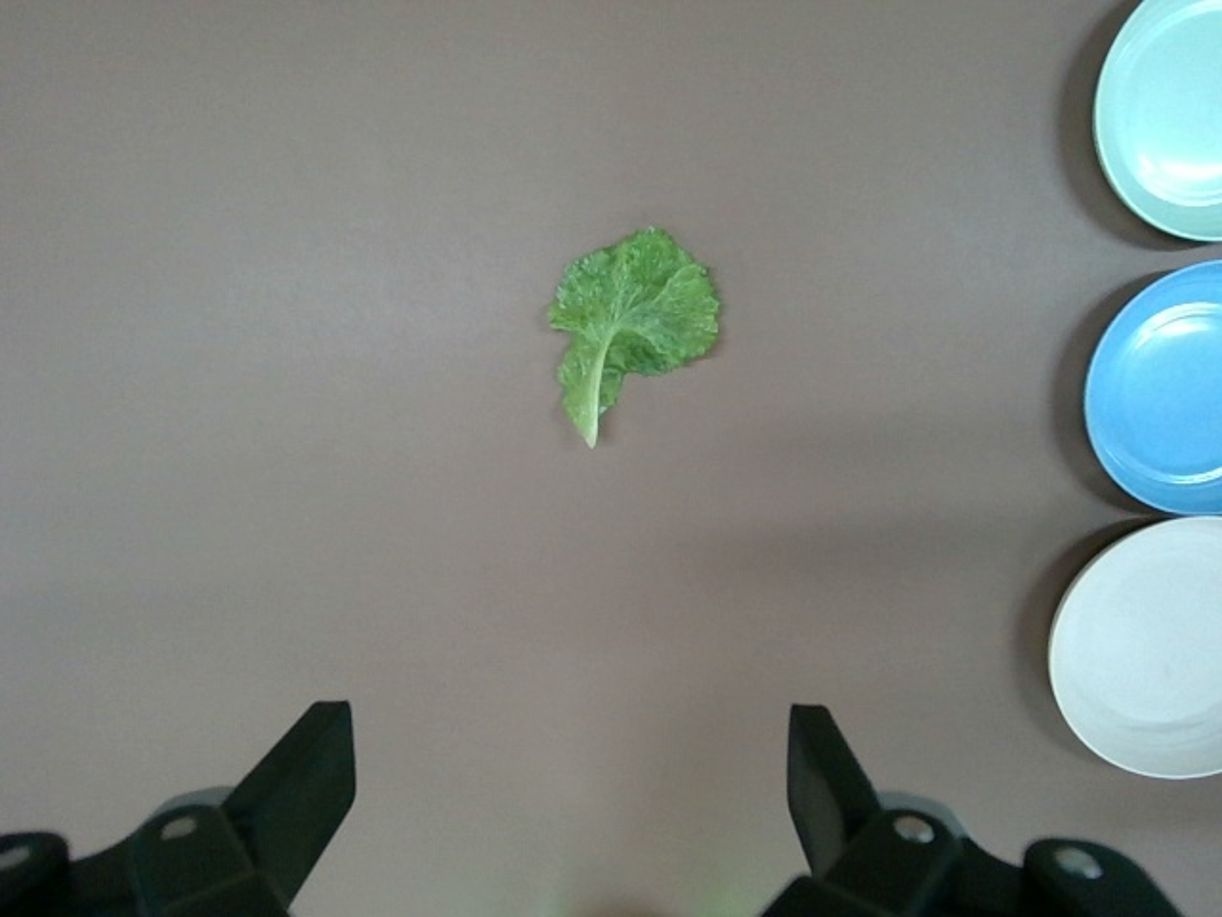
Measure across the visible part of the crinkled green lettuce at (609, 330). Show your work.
Physical size ~ 13.8 cm
Opposite edges: (558, 374), (693, 262)
Apparent size = sqrt((693 - 558)**2 + (374 - 262)**2) = 175 px
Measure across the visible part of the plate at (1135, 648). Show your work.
Physical size ~ 20.4 cm
Opposite edges: (1135, 533), (1135, 770)
Apparent size = 770 - 533 = 237 px
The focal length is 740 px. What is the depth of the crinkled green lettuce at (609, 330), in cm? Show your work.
Distance = focal length * physical size / apparent size = 740 * 13.8 / 175 = 58.4 cm
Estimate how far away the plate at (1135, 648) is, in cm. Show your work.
Distance = focal length * physical size / apparent size = 740 * 20.4 / 237 = 63.7 cm
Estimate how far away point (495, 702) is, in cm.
64.8
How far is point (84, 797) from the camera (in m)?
0.671
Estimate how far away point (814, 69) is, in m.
0.564
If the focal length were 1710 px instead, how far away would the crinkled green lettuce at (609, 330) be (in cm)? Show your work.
Distance = focal length * physical size / apparent size = 1710 * 13.8 / 175 = 134.8 cm
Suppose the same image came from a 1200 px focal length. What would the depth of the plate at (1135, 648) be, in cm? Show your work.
Distance = focal length * physical size / apparent size = 1200 * 20.4 / 237 = 103.3 cm
